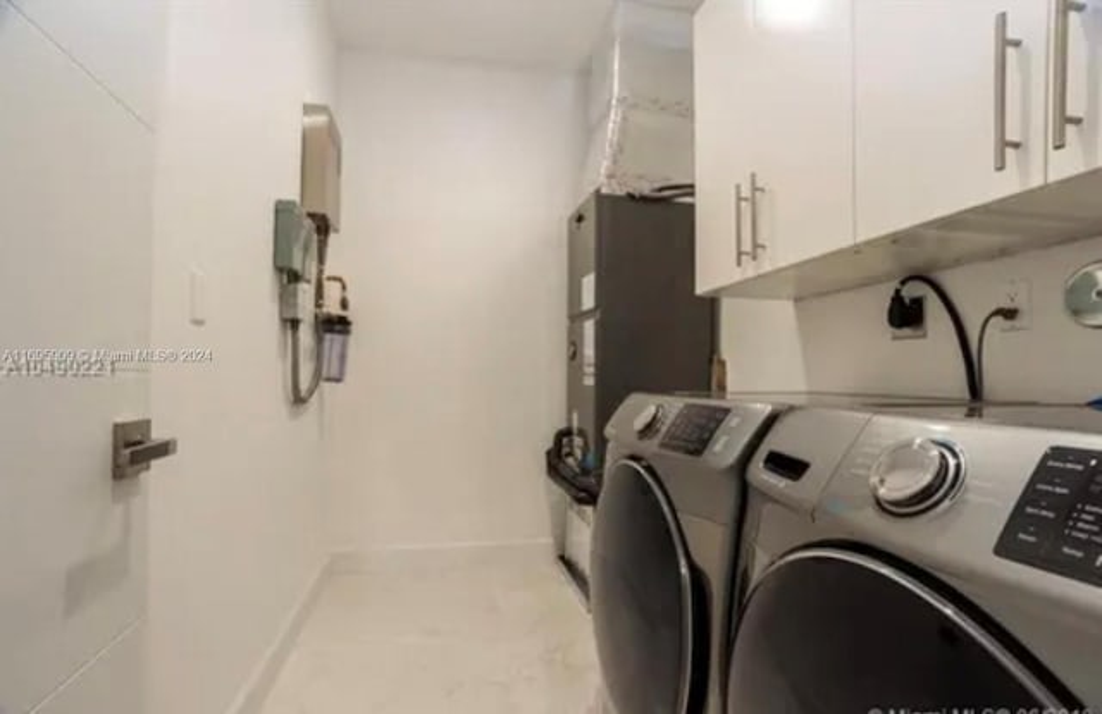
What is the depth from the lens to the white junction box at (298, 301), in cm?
215.0
